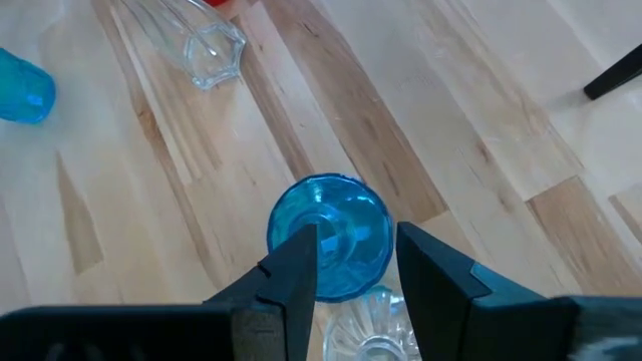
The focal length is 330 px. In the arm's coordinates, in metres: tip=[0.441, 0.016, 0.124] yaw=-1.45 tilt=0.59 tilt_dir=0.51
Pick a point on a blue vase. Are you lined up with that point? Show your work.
Blue vase: at (328, 201)
Where the gripper would land: (373, 237)
Error right in the image ≈ -0.021 m
Error up in the image ≈ 0.018 m
Image right, in the arm's axes = (cos(yaw), sin(yaw)) = (cos(-1.45), sin(-1.45)) = (0.121, -0.993)
Image up, in the arm's axes = (-sin(yaw), cos(yaw)) = (0.993, 0.121)
Move = error right × image right + error up × image up = -0.021 × (0.121, -0.993) + 0.018 × (0.993, 0.121) = (0.015, 0.023) m
Goal = tip + move = (0.441, 0.016) + (0.015, 0.023) = (0.456, 0.039) m
Length of the move = √(0.015² + 0.023²) = 0.027 m
Lined up (within 0.02 m)? 0.027 ≥ 0.02, so no
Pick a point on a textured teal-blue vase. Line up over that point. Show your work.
Textured teal-blue vase: at (27, 88)
Where the gripper would land: (373, 237)
Error right in the image ≈ -0.311 m
Error up in the image ≈ 0.129 m
Image right, in the arm's axes = (cos(yaw), sin(yaw)) = (cos(-1.45), sin(-1.45)) = (0.121, -0.993)
Image up, in the arm's axes = (-sin(yaw), cos(yaw)) = (0.993, 0.121)
Move = error right × image right + error up × image up = -0.311 × (0.121, -0.993) + 0.129 × (0.993, 0.121) = (0.090, 0.324) m
Goal = tip + move = (0.441, 0.016) + (0.090, 0.324) = (0.531, 0.340) m
Length of the move = √(0.090² + 0.324²) = 0.336 m
Lined up to begin with (within 0.02 m)? 0.336 ≥ 0.02, so no
